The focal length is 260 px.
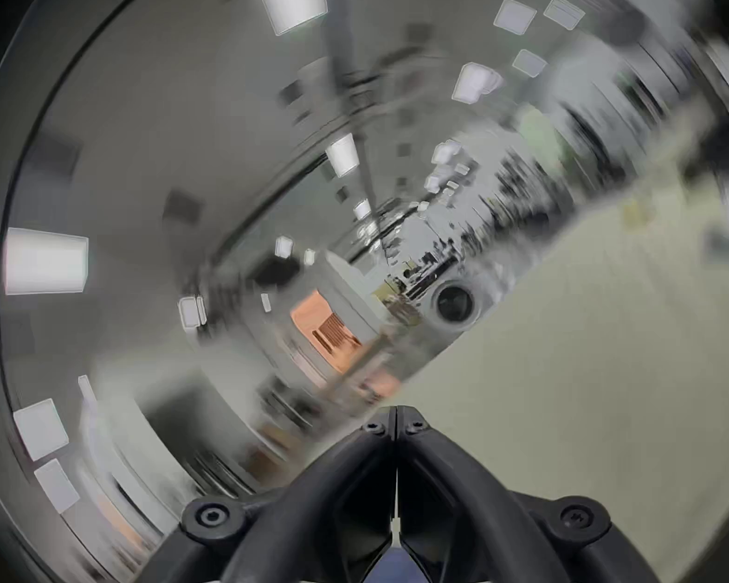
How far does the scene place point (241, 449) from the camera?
474.1 centimetres

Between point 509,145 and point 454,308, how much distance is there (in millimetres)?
6692

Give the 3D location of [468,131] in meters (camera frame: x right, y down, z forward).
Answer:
(2.921, -4.746, 6.385)

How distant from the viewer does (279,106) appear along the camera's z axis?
175.21 inches

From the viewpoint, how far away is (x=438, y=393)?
0.845 m

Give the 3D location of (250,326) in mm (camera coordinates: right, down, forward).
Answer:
(-3209, 958, 6971)

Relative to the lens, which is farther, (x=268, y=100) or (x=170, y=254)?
(x=170, y=254)

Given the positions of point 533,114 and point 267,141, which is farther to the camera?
point 267,141

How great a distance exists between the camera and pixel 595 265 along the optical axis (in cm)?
62.5

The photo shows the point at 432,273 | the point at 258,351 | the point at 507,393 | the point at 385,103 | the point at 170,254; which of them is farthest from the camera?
the point at 258,351

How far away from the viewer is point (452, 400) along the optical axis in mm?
742

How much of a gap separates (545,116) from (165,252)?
353.71 inches

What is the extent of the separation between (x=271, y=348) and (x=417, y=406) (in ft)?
21.968

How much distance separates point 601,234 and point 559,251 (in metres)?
0.234

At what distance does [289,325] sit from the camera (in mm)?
7658

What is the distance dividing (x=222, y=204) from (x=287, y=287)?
305.2 centimetres

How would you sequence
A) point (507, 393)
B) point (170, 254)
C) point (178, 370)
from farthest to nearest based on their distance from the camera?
1. point (170, 254)
2. point (178, 370)
3. point (507, 393)

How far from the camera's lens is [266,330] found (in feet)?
22.689

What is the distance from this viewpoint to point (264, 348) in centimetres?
690.0

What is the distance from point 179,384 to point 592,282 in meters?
5.982

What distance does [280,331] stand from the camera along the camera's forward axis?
290.20 inches

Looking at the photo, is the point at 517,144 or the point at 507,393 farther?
the point at 517,144

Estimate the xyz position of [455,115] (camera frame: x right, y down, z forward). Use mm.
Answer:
(2575, -5332, 6418)
